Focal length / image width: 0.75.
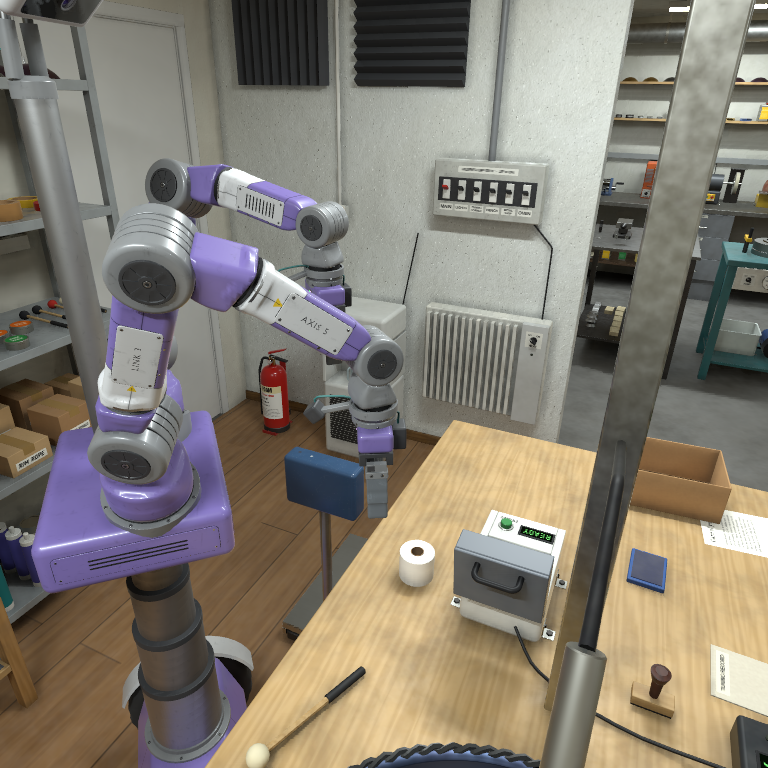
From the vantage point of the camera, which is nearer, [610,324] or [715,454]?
[715,454]

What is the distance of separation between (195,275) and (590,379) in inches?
147.91

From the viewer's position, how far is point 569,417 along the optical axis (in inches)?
139.24

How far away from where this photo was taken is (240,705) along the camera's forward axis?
1.562 meters

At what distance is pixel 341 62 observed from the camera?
261.5 centimetres

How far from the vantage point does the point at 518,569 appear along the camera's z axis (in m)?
0.893

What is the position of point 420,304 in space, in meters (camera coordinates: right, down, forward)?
(0.183, -0.400, 2.928)

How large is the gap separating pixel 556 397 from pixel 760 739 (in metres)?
2.058

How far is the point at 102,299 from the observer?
2.573 metres

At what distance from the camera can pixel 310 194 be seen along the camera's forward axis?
294.2cm

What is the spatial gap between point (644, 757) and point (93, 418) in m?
1.016

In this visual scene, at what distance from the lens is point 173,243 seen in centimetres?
61.9

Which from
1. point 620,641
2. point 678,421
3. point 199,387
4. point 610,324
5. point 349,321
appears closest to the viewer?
point 349,321

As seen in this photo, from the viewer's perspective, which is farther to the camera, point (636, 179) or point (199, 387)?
point (636, 179)

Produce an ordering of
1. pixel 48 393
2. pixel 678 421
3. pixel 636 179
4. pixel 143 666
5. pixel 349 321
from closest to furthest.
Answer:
pixel 349 321 < pixel 143 666 < pixel 48 393 < pixel 678 421 < pixel 636 179

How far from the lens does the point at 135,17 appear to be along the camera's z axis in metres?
2.429

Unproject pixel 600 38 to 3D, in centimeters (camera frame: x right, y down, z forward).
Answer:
(80.9, -129.2, 217.8)

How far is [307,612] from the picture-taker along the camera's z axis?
6.790ft

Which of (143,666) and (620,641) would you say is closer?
(620,641)

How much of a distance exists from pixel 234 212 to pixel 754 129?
5.132 meters

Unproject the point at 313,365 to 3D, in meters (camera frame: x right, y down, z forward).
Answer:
(-0.408, -0.107, 3.371)

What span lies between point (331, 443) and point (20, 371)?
146.5 centimetres

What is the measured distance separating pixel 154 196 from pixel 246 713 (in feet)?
2.890
